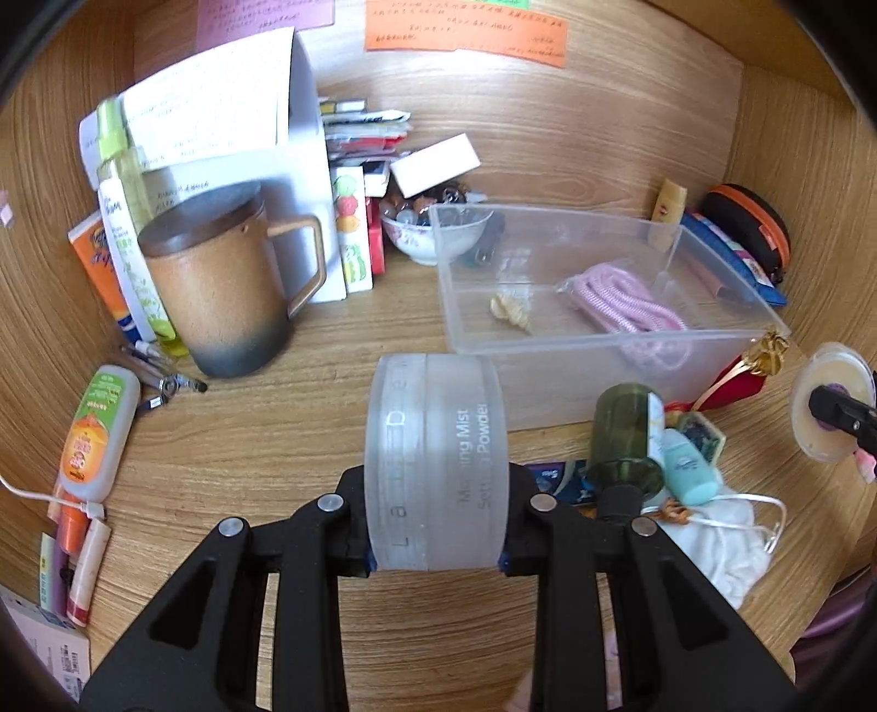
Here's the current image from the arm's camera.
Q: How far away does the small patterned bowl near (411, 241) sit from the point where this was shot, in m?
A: Roughly 0.277 m from the viewpoint.
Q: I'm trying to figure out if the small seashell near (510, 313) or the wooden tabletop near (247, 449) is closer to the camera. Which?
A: The wooden tabletop is in front.
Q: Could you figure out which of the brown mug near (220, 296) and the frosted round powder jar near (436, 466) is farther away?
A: The farther one is the brown mug.
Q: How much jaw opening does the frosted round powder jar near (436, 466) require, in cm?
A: I'd estimate 3.3 cm.
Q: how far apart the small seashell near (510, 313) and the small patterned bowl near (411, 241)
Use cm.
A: They're about 10.6 cm apart.
